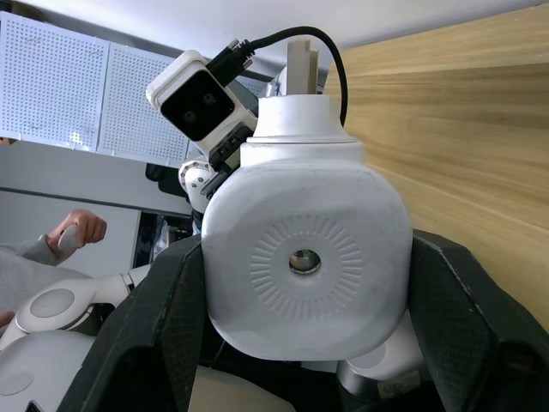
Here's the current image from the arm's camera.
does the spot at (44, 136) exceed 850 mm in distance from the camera Yes.
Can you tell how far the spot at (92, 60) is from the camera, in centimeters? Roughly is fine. Roughly 114 cm.
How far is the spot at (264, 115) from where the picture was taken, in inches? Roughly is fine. Roughly 4 in.
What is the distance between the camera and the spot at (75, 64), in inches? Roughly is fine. Roughly 45 in.
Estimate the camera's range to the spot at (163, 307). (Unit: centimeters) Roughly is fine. Roughly 6 cm.
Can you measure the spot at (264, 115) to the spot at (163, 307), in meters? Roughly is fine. Roughly 0.06 m.
